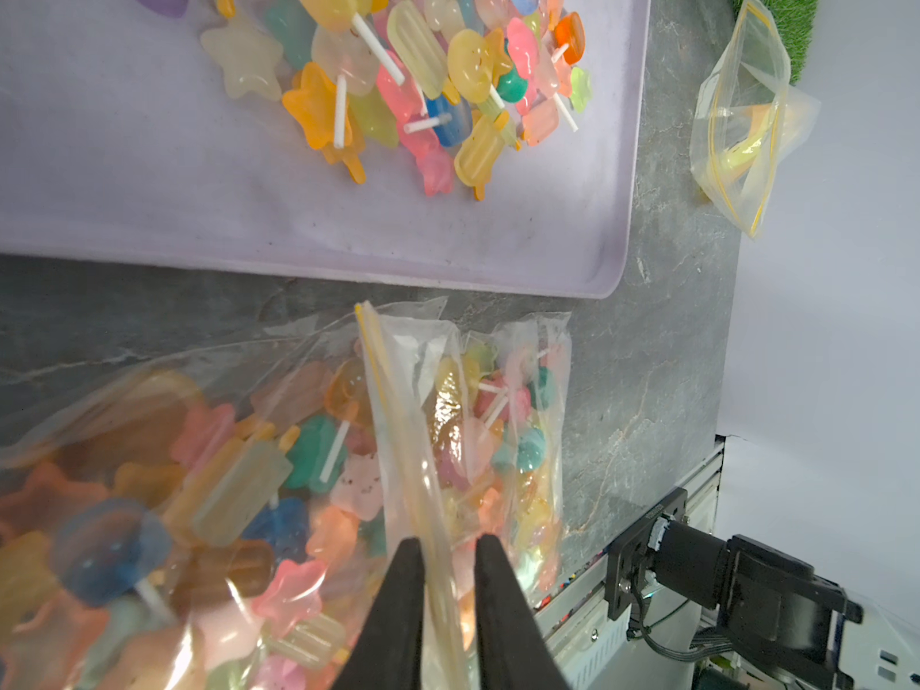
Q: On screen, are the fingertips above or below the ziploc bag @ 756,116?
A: Below.
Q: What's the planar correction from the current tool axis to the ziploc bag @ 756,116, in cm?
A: Right: 27.0cm, up: 9.9cm.
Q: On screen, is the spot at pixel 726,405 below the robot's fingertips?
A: No.
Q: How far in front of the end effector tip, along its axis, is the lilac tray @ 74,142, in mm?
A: 37mm.
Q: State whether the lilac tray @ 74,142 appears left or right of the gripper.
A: Left.
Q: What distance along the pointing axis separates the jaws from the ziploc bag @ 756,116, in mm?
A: 313mm.
